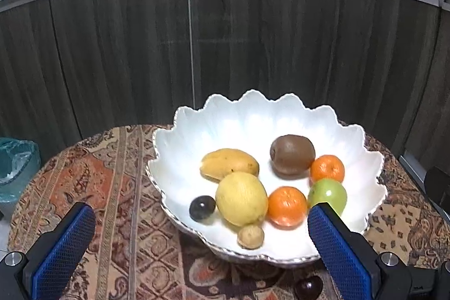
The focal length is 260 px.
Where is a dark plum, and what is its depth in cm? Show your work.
Position in the image: (202, 208)
Opposite edges: (189, 214), (214, 201)
Apparent size = √((214 − 189)² + (214 − 201)²) = 28 px
Physical size ≈ 3.0 cm
Depth = focal length × physical size / apparent size = 260 × 3.0 / 28 = 27.9 cm
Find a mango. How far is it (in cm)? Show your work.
Position in the image: (230, 164)
Opposite edges: (199, 169), (255, 159)
Apparent size = √((255 − 199)² + (169 − 159)²) = 57 px
Physical size ≈ 7.2 cm
Depth = focal length × physical size / apparent size = 260 × 7.2 / 57 = 32.8 cm
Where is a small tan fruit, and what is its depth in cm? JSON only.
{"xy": [251, 236], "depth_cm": 23.1}
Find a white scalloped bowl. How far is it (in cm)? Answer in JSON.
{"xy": [352, 139], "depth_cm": 31.7}
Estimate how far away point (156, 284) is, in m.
0.222
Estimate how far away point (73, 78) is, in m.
0.720
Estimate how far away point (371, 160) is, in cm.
27.3
